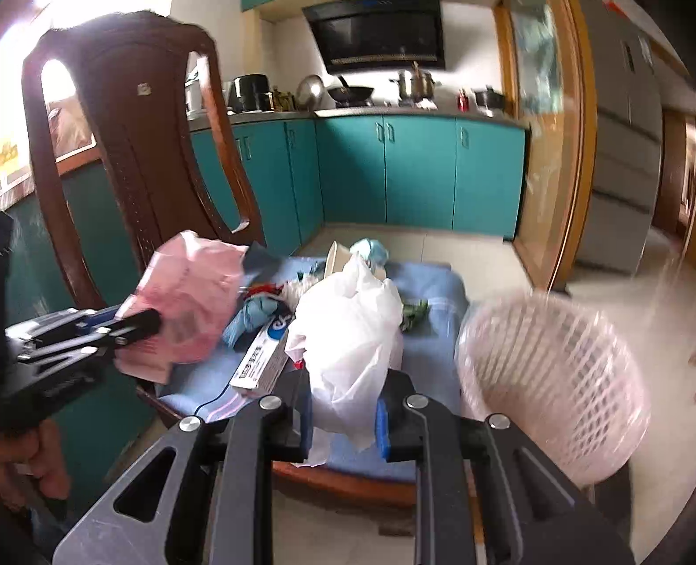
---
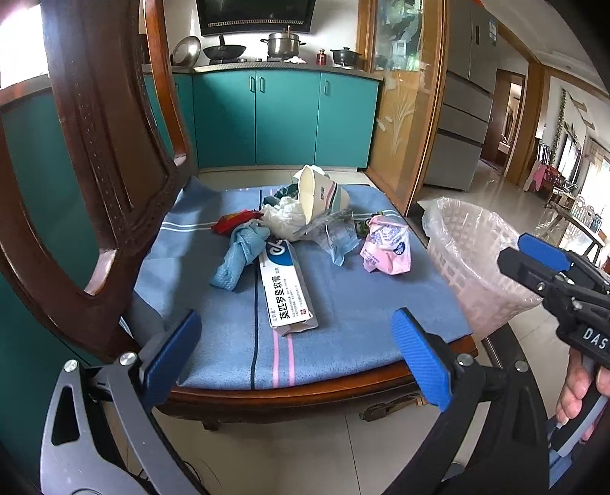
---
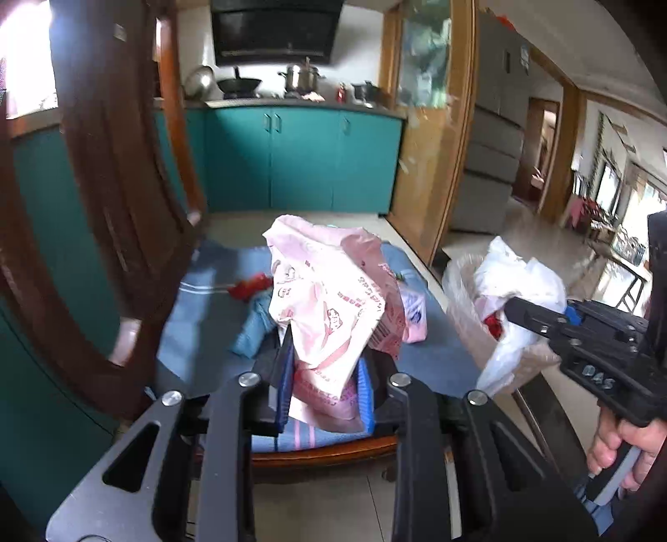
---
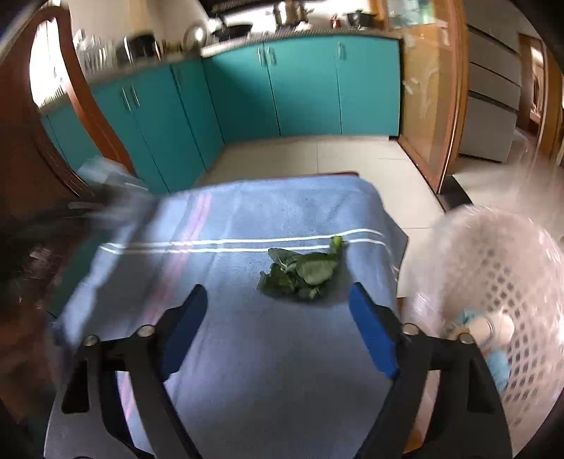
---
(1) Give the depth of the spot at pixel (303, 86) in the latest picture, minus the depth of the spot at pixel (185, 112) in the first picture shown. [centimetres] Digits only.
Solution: 79.5
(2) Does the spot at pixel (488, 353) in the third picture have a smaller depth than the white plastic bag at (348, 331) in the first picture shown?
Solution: no
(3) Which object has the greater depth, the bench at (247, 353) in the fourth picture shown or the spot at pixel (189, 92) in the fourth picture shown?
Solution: spot at pixel (189, 92) in the fourth picture shown
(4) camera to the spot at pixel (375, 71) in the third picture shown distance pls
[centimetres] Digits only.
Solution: 159.9
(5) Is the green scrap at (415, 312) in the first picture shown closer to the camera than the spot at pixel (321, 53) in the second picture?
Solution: yes
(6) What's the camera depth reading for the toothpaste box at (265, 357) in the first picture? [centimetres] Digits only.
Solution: 31.1
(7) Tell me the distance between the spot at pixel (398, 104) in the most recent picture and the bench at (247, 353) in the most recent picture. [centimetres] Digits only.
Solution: 155.1
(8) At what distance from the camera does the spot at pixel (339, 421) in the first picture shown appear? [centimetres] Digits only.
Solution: 10.0
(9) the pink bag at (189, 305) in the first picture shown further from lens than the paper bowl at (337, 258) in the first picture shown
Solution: no
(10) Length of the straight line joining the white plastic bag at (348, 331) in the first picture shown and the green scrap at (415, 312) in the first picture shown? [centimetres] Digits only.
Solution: 27.0
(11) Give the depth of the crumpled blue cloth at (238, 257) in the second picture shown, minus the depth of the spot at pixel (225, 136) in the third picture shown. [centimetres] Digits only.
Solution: -105.8
